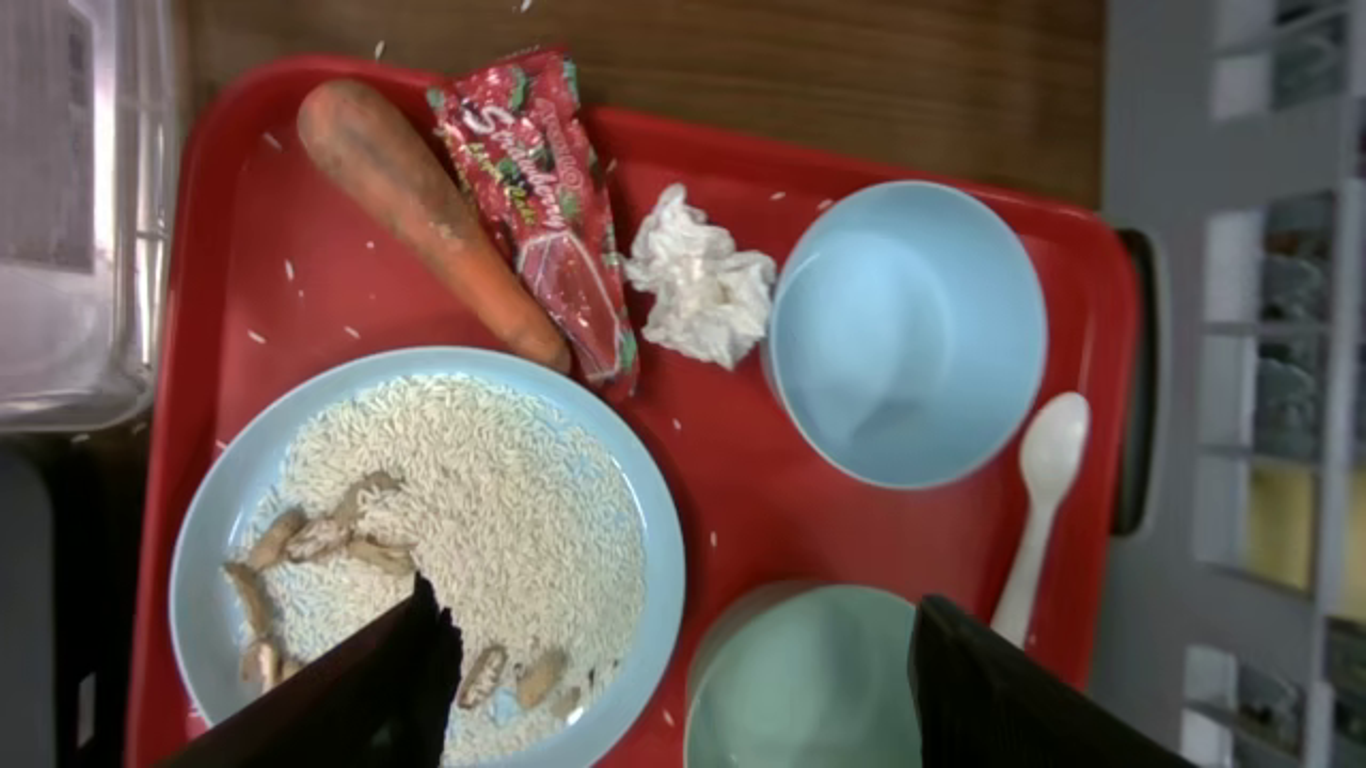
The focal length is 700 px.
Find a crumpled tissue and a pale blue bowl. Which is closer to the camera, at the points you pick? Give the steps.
Crumpled tissue: pixel (701, 278), depth ≈ 25.9 cm
Pale blue bowl: pixel (908, 333), depth ≈ 31.4 cm
Comparison: 25.9 < 31.4
Closer to the camera: crumpled tissue
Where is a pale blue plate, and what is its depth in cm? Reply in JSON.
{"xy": [203, 555], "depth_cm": 24.6}
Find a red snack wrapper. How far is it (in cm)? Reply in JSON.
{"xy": [545, 214], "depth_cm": 26.5}
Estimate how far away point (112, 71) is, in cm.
23.8
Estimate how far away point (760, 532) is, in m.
0.306
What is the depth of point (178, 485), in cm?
24.4
